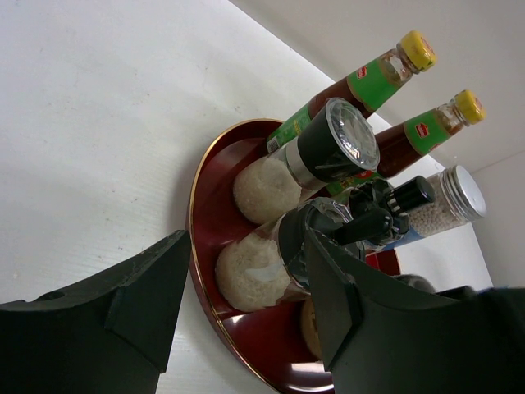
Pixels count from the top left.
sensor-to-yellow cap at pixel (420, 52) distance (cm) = 24.6
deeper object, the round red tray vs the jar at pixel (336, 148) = round red tray
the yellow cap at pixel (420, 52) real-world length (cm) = 3.2
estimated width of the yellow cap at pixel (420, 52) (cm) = 1.9
